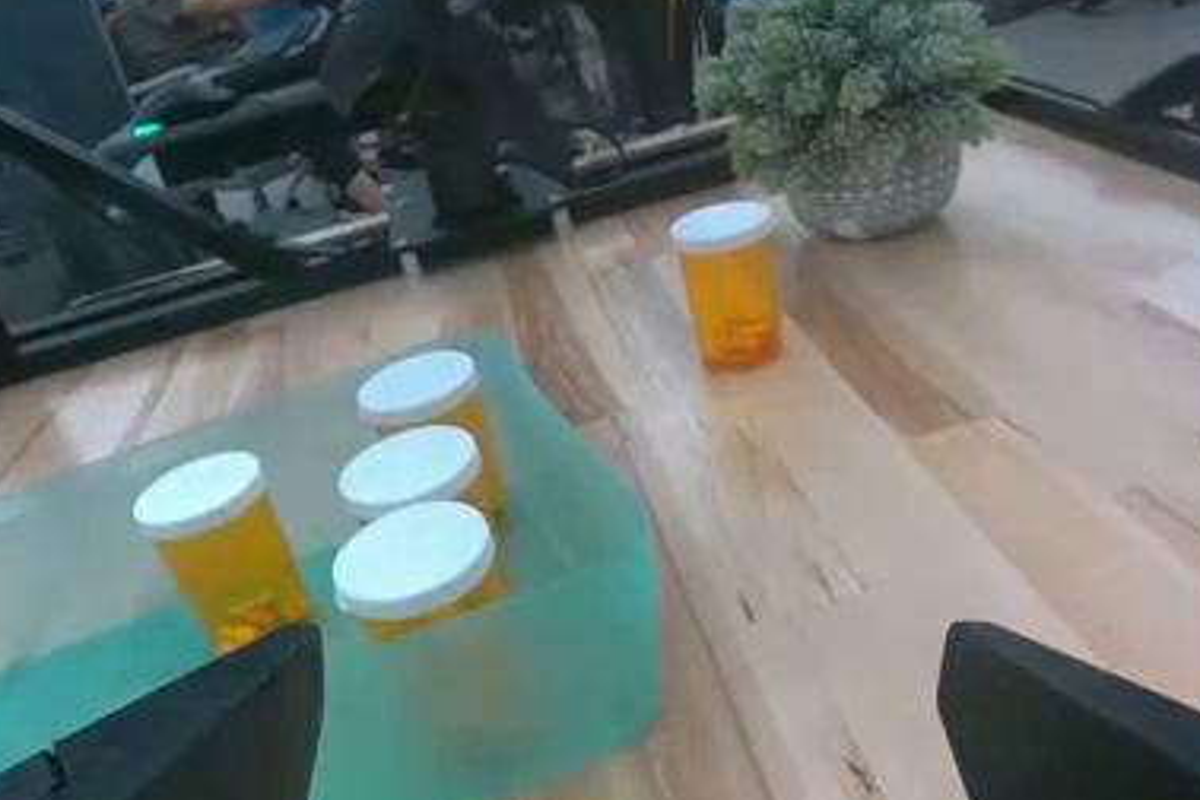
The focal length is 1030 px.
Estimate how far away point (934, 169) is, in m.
0.53
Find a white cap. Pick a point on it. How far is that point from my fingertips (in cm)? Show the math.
Where the fingertips would meet: pixel (640, 662), depth ≈ 10.9 cm
White cap: pixel (417, 557), depth ≈ 27.1 cm
Ahead = object depth − fingertip depth = 27.1 − 10.9 = 16.2 cm
Right of the fingertips ≈ -4.3 cm
Down from the fingertips ≈ 0.0 cm
Straight-line distance = √(ahead² + right² + down²) = √(16.2² + (-4.3)² + 0.0²) = 16.8 cm
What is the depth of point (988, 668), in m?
0.10
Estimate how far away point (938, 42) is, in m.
0.48
